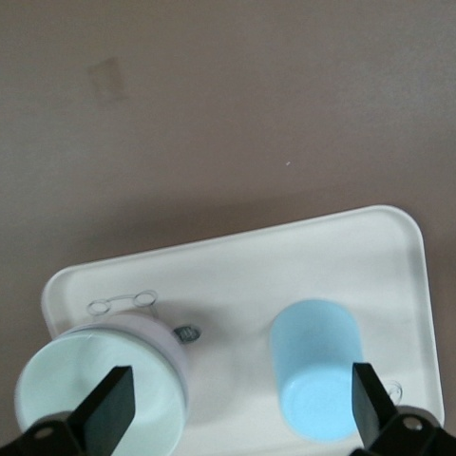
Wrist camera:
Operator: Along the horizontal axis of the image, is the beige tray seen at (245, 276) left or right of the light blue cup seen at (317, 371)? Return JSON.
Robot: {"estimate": "left"}
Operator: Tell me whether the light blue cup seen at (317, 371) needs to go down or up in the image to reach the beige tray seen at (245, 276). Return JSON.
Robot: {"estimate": "up"}
